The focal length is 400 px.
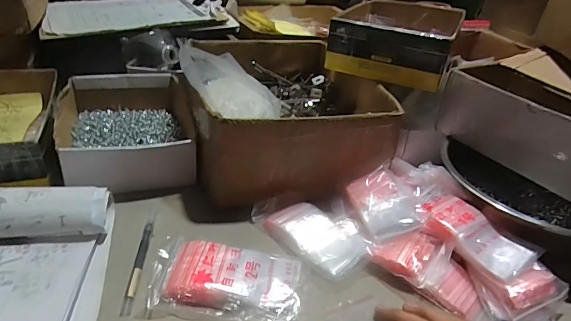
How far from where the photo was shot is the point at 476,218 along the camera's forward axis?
441 millimetres

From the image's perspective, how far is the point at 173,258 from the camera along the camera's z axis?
40.2cm

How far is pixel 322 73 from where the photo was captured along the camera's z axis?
75.9 cm

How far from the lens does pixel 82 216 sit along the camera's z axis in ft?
1.340

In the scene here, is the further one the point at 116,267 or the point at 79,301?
the point at 116,267

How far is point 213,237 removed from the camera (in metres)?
0.449

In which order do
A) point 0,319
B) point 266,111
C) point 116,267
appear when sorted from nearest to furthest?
point 0,319 → point 116,267 → point 266,111

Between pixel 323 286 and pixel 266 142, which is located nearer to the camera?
pixel 323 286

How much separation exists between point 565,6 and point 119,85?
26.62 inches

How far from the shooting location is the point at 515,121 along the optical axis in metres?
0.498

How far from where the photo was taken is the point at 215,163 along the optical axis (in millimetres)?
463

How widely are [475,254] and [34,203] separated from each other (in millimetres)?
447

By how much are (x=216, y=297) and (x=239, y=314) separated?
0.083 ft

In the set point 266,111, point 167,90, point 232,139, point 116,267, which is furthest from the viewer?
point 167,90

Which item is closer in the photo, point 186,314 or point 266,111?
point 186,314

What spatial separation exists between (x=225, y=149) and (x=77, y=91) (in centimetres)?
33.5

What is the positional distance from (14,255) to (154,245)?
128 millimetres

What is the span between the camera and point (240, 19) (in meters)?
0.847

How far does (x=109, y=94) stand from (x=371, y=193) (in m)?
0.460

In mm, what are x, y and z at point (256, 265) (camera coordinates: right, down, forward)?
(-29, 104, 401)

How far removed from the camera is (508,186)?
1.929 ft

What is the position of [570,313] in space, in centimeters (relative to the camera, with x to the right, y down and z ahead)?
(28.5, 15.3, 40.3)

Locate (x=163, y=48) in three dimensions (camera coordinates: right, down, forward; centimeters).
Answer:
(-20.8, -19.0, 68.7)
